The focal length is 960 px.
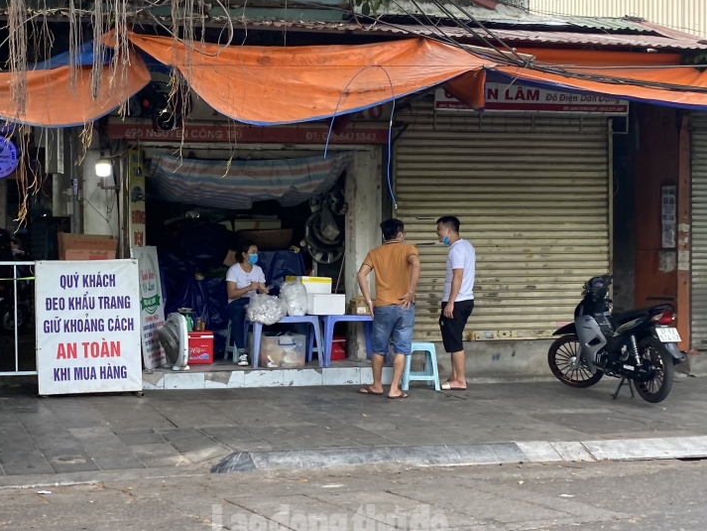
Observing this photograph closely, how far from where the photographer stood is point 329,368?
1092 centimetres

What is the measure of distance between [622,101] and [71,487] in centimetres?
811

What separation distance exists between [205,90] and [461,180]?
4.41 meters

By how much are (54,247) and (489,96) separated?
23.3ft

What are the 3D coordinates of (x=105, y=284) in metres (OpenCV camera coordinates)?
(-2.53, 0.19, 9.73)

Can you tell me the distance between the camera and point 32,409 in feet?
29.7

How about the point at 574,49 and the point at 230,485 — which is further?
the point at 574,49

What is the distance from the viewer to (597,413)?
9694 mm

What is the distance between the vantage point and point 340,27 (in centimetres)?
955

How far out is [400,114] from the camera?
11.3 meters

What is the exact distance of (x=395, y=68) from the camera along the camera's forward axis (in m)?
9.01

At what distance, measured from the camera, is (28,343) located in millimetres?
12855

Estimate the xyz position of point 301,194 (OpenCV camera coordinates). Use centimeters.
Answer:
(-62, -86, 1161)

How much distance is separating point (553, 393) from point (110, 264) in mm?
5066

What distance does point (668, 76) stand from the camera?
10.6 meters

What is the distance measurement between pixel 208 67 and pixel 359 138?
3.04 meters

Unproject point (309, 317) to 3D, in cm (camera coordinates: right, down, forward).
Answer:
(-49, 58, 1087)

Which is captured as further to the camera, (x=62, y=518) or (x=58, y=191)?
(x=58, y=191)

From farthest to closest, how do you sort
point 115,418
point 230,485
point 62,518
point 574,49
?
point 574,49 > point 115,418 > point 230,485 > point 62,518

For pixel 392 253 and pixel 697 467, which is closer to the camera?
pixel 697 467

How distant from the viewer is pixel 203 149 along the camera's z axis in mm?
10948

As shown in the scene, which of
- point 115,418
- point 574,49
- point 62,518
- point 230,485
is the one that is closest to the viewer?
point 62,518

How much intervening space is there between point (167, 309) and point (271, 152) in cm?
242
